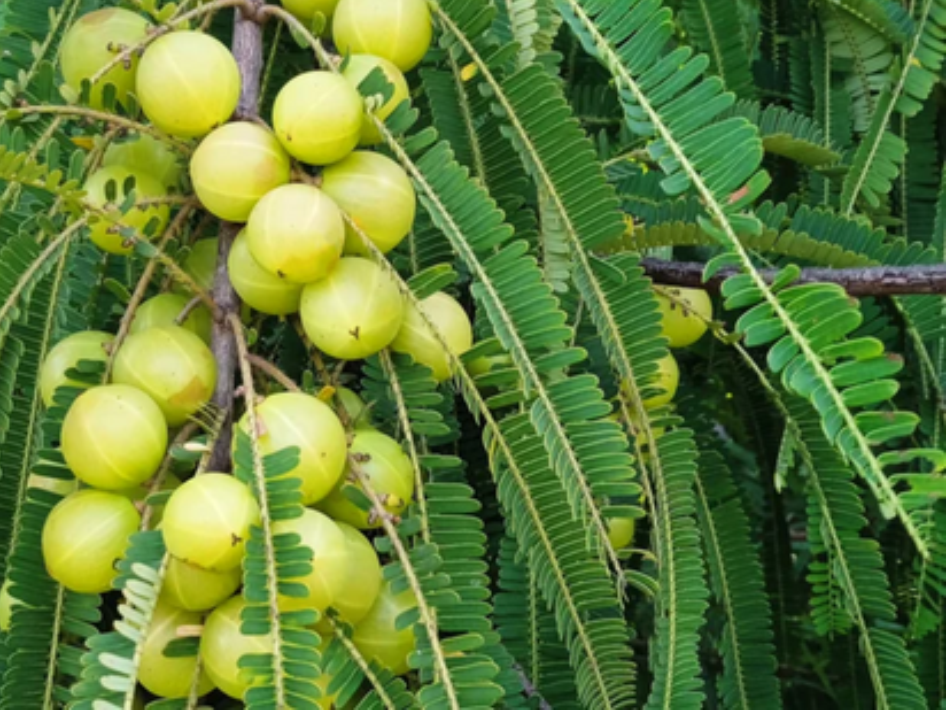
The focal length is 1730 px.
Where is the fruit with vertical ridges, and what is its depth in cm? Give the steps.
Location: (306, 437)
Edges: (267, 396), (336, 483)
Apparent span = √((336 - 267)² + (483 - 396)²) = 111 px
Actual span ≈ 2.9 cm
Depth = focal length · actual span / apparent span = 1730 · 2.9 / 111 = 45.2 cm
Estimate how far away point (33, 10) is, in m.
0.56
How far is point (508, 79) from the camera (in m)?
0.51
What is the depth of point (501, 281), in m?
0.48
